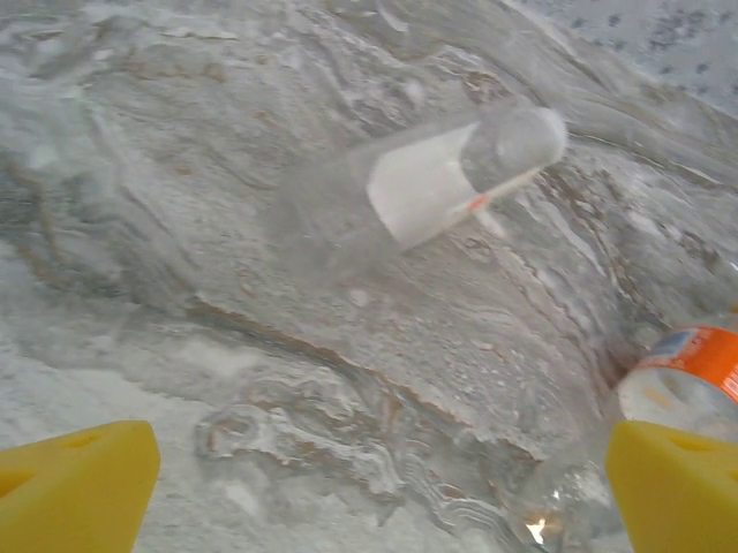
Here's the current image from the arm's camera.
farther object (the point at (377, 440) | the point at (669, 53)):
the point at (669, 53)
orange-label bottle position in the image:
(692, 375)
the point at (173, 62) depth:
273 millimetres
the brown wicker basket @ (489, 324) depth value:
no brown wicker basket visible
